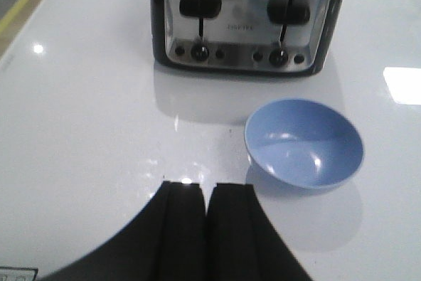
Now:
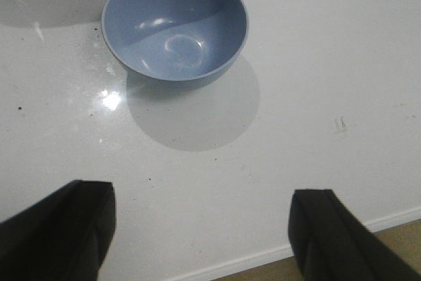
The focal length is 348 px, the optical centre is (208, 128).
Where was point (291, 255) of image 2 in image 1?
out of view
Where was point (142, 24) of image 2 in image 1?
[272, 135]
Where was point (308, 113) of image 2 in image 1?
[409, 246]
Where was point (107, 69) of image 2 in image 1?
[233, 162]
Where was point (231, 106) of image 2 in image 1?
[335, 220]
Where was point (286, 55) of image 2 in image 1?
[391, 188]
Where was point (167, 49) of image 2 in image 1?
[288, 158]
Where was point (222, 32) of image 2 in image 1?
[337, 155]
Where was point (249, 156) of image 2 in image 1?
[348, 271]
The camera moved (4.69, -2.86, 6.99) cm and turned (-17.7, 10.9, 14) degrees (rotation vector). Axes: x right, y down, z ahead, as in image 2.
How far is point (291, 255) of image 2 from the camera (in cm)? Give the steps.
Match in image 1: out of view, so can't triangulate
Estimated depth ~ 29.4 cm
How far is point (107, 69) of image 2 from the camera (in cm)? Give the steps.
Match in image 1: (233, 162)
Lens distortion: small
Without the rotation = (233, 162) rotated by (17.7, -10.9, -14) degrees = (161, 55)
Shift in x = 161 - 107 = 54 px
Pixels from centre = 161 - 208 = -47 px
Depth = (focal length * move right - pixels from centre * move ahead) / shift = (348 * 4.69 - (-47) * 6.99) / 54 = (1632.12 - (-328.53)) / 54 = 1960.65 / 54 = 36.3 cm
